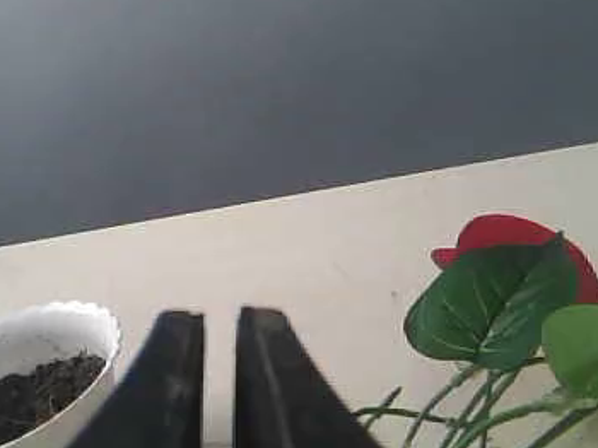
1. Would lifting the flower at pixel (x=492, y=300) straight up in the picture leave it on the left side of the image?
no
2. Suppose another picture is butted against this photo's right edge. Is the flower at pixel (x=492, y=300) nearer that shared border than the opposite edge?
yes
